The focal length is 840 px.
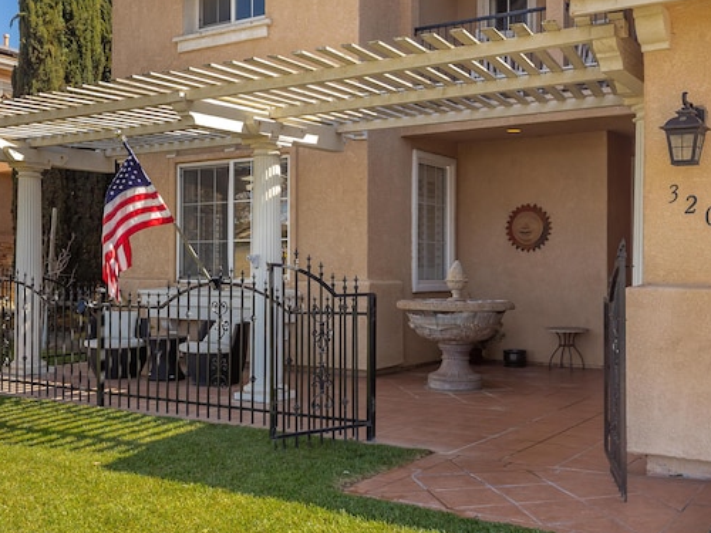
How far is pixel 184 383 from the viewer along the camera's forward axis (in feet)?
33.2

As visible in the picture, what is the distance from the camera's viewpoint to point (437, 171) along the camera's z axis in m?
12.1

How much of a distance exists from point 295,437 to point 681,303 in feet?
10.0

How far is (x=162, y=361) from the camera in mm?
10190

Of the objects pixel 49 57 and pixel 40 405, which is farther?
pixel 49 57

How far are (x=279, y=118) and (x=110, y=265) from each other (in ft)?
7.44

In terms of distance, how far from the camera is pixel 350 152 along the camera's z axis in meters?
10.5

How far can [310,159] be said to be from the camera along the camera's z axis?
1090 cm

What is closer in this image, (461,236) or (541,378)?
(541,378)

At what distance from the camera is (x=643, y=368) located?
222 inches

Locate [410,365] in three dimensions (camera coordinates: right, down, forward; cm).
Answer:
(74, 134, 1131)

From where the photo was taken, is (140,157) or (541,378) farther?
(140,157)

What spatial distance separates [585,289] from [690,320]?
19.4 feet

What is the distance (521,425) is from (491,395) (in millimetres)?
1617

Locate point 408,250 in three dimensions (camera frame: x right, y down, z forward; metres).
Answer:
(0.72, -0.21, 11.32)

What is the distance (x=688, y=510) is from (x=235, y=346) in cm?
612

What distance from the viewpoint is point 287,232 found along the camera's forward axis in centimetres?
1115

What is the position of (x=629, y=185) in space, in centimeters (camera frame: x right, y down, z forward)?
(387, -115, 1190)

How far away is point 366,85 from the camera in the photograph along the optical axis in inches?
310

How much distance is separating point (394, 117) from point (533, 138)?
3.34 metres

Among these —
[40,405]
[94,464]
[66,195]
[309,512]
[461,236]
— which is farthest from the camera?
[66,195]

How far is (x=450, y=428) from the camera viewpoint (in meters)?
7.39

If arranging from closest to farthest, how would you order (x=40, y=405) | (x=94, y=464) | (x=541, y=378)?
1. (x=94, y=464)
2. (x=40, y=405)
3. (x=541, y=378)
